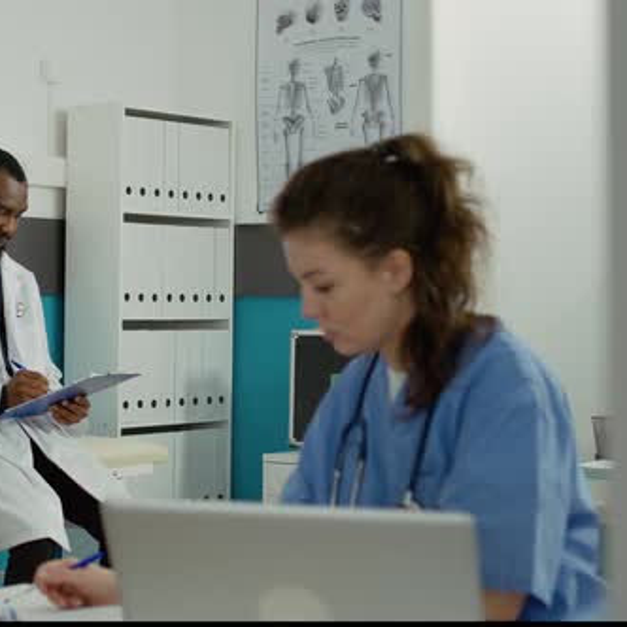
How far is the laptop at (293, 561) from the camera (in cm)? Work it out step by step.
Opposite edges: (111, 558), (478, 558)
Physical span: about 29.8 cm
Apparent span = 478 - 111 = 367 px
Focal length: about 1560 px
Distance = focal length * physical span / apparent span = 1560 * 29.8 / 367 = 126.7 cm
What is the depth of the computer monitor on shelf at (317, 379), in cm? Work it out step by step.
Opposite edges: (301, 329), (298, 446)
Physical span: about 33.8 cm
Apparent span = sqrt((301 - 298)^2 + (446 - 329)^2) = 117 px
Distance = focal length * physical span / apparent span = 1560 * 33.8 / 117 = 450.7 cm
